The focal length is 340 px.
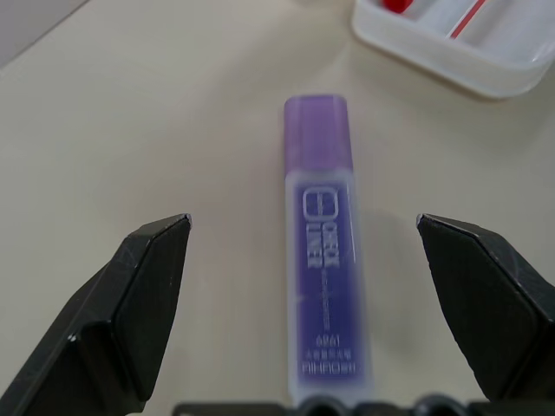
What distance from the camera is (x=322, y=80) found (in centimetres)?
15.6

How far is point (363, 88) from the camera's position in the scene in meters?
0.15

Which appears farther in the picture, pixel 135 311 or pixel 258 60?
pixel 258 60

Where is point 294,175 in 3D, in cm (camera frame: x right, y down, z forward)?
(0.7, -1.2, 12.4)

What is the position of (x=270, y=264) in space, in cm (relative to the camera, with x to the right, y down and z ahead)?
(-0.2, 2.0, 12.6)

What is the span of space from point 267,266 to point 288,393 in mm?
42

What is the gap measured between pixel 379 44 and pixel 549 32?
3.01 inches

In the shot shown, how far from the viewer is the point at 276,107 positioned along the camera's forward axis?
0.502 feet

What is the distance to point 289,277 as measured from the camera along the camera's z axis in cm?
11.4

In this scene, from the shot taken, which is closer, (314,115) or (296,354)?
(296,354)

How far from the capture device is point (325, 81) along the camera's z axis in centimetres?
15.6

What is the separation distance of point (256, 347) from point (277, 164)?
0.07m

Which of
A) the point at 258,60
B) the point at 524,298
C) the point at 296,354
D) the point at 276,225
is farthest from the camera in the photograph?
the point at 258,60

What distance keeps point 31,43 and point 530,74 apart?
0.24 meters

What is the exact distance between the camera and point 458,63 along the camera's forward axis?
0.474ft

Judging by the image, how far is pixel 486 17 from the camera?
0.520ft

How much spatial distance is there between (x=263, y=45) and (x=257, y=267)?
0.360 feet

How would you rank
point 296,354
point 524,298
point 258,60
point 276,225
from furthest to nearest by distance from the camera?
point 258,60 > point 276,225 > point 296,354 > point 524,298

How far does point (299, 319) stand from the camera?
0.347 ft

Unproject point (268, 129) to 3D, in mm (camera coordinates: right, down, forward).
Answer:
(-3, -35, 149)

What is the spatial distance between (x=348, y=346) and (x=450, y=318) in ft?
0.10

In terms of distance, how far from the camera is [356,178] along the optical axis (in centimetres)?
13.7
